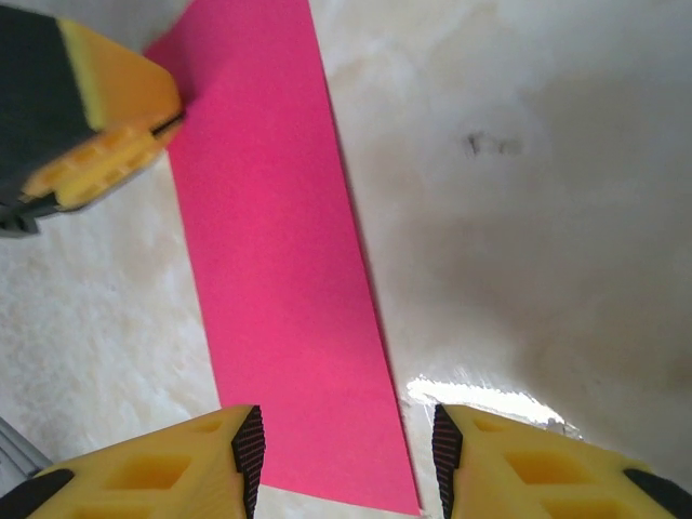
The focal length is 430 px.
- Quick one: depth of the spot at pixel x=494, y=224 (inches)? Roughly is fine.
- Close to 4 in.
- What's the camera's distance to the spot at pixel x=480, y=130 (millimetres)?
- I'd say 100 mm.
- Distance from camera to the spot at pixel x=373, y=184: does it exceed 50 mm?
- Yes.
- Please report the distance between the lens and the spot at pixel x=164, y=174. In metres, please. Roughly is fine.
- 0.19 m or so.
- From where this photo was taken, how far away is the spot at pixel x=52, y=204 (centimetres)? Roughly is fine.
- 17 cm or so.
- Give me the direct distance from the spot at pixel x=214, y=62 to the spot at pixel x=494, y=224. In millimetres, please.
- 122 mm
